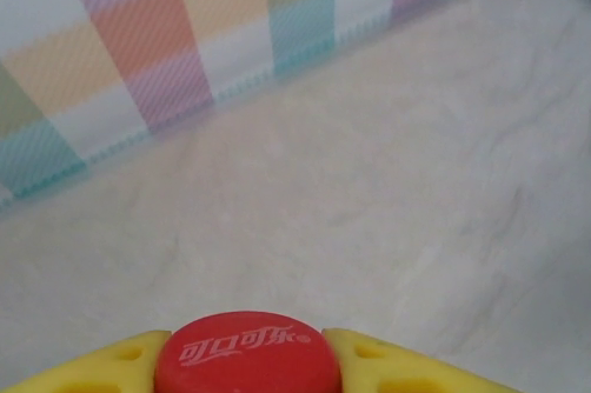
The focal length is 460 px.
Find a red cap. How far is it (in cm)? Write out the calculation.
Location: (247, 364)
Edges: (154, 386), (340, 386)
Size in the image = 340 − 154 = 186 px
Real size ≈ 2.8 cm
Distance = focal length × real size ÷ size in the image = 460 × 2.8 ÷ 186 = 6.9 cm
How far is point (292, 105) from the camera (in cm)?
54.3
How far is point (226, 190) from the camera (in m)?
0.501
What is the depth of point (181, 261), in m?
0.469
